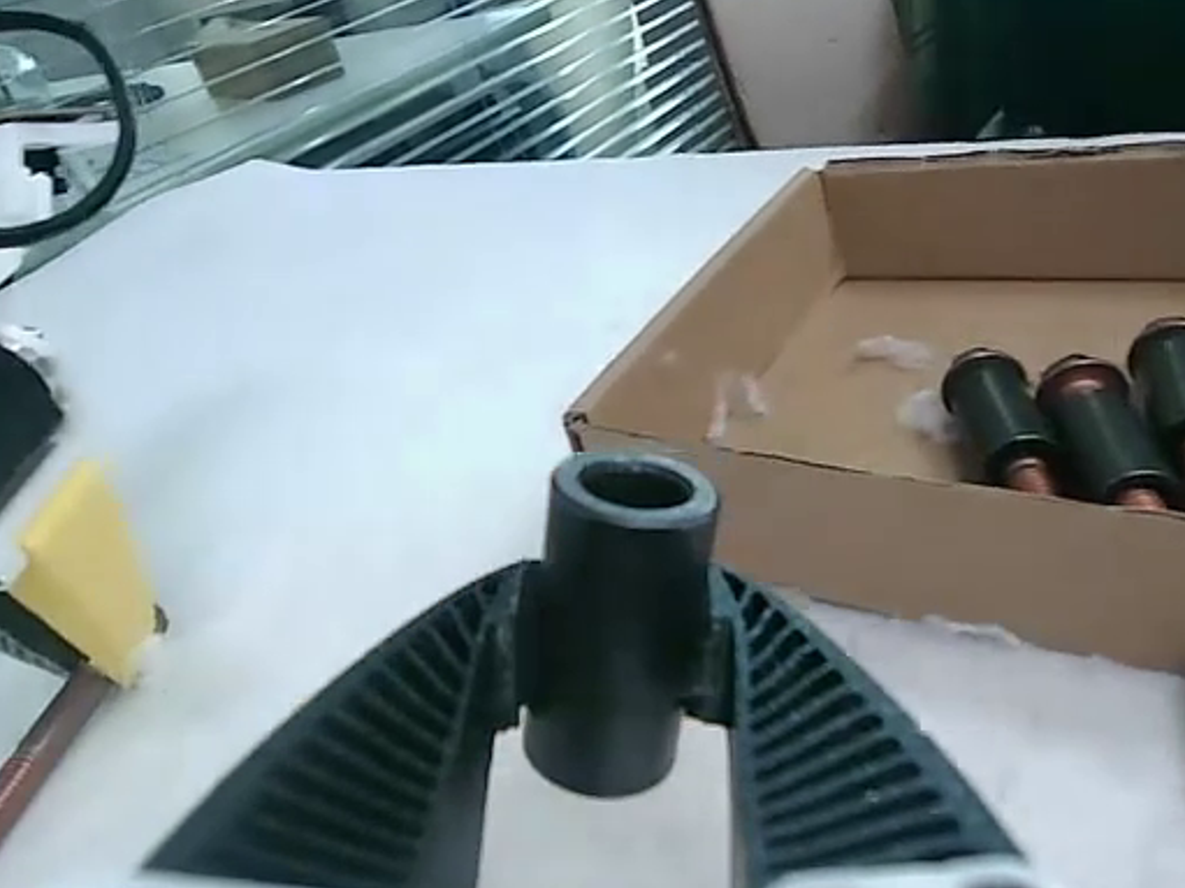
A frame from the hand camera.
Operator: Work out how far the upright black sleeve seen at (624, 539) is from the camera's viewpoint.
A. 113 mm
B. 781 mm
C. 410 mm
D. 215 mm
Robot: A
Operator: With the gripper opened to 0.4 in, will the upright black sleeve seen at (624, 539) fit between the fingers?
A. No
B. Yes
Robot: A
